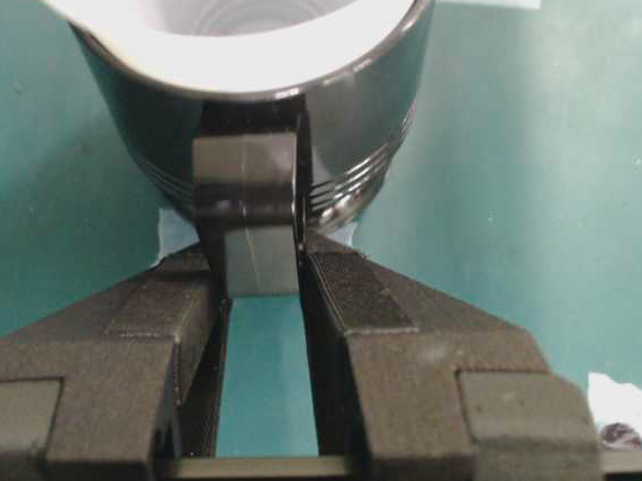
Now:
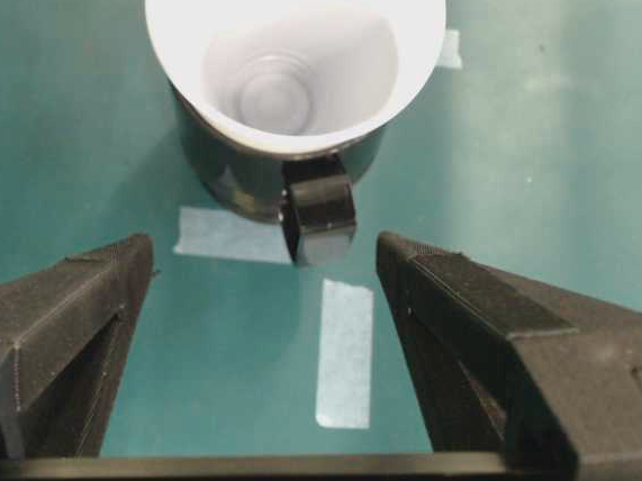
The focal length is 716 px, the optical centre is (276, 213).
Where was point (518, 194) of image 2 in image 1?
[622, 177]
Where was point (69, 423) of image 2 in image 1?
on the gripper
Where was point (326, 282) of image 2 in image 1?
hidden
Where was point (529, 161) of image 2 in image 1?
[633, 131]
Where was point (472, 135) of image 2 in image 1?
[557, 96]
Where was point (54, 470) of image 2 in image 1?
on the gripper
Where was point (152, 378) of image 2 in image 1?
hidden
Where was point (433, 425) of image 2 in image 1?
on the gripper
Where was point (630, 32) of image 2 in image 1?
out of view
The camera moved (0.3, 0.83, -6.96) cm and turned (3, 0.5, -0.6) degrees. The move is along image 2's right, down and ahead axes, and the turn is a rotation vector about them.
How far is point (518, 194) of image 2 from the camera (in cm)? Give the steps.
In image 1: (622, 177)
Lens distortion: small
Without the rotation = (622, 177) rotated by (-3, -0.5, 0.6) degrees = (614, 218)
Shift in x = 614 - 518 = 96 px
Pixels from centre = 614 - 276 = 338 px
Depth = (focal length * move right - pixels from centre * move ahead) / shift = (716 * 0.3 - 338 * (-6.96)) / 96 = (214.8 - (-2352.48)) / 96 = 2567.28 / 96 = 26.7 cm
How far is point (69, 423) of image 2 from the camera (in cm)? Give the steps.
In image 1: it moves with the camera, so can't triangulate
Depth: about 12.0 cm
